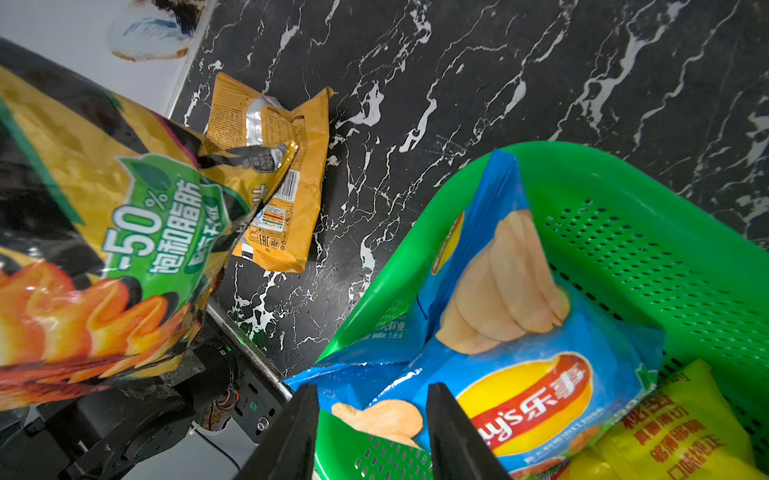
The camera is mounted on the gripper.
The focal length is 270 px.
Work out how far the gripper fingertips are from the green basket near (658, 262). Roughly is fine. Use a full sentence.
The straight-line distance between the gripper tips and the green basket is 0.18 m.
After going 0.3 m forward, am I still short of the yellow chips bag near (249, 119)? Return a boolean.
False
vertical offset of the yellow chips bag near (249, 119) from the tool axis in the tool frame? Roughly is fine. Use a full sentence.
The up/down move of the end effector in its own frame that lines it up with the yellow chips bag near (249, 119) is 0.07 m up.
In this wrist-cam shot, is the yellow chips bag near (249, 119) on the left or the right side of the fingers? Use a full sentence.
The side of the gripper that the yellow chips bag near (249, 119) is on is the left.
